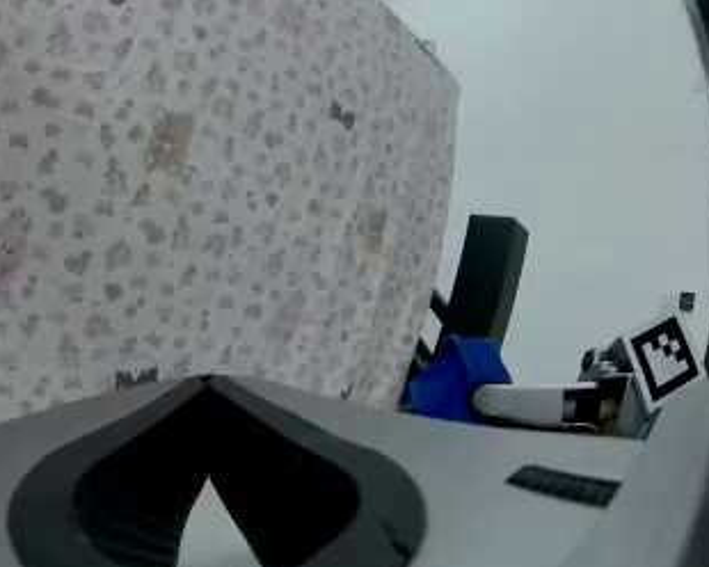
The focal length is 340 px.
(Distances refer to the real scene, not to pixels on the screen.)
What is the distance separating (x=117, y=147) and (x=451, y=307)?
1.031m

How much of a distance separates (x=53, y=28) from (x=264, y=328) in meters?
0.731

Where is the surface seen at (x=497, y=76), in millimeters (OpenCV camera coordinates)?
(1248, -1530, 2557)

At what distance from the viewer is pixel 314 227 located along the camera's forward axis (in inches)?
31.53

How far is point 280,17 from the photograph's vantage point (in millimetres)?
602

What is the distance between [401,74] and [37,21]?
933 millimetres

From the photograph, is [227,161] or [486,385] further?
[227,161]

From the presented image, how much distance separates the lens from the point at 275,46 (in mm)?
611

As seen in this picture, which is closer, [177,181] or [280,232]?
[177,181]

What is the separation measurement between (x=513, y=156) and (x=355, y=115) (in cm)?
212.0

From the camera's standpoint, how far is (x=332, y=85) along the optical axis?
2.458 feet

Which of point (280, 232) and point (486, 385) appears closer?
point (486, 385)

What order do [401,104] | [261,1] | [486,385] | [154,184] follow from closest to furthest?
1. [486,385]
2. [154,184]
3. [261,1]
4. [401,104]

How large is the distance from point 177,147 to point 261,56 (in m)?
0.278

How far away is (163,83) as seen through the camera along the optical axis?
46.3cm

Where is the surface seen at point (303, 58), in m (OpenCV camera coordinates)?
(-0.083, -0.497, 0.670)

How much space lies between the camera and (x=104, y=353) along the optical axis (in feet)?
1.691

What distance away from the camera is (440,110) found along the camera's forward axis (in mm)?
1107

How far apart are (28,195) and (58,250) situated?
0.347 feet

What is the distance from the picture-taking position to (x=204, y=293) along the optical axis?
63.2cm

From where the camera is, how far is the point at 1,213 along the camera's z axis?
337mm

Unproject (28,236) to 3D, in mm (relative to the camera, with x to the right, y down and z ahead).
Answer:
(-498, -48, 378)

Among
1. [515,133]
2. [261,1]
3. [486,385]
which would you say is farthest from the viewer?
[515,133]
